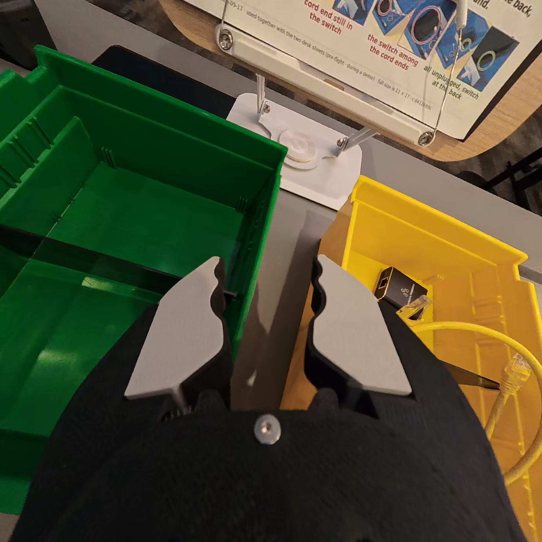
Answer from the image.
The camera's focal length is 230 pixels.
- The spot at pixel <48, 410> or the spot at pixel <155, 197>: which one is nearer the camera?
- The spot at pixel <48, 410>.
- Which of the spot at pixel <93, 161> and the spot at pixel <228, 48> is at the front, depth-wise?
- The spot at pixel <228, 48>.
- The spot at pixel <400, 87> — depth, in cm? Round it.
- 19 cm.
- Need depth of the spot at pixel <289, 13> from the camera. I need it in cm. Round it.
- 17 cm.
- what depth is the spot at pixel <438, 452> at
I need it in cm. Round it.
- 5 cm.
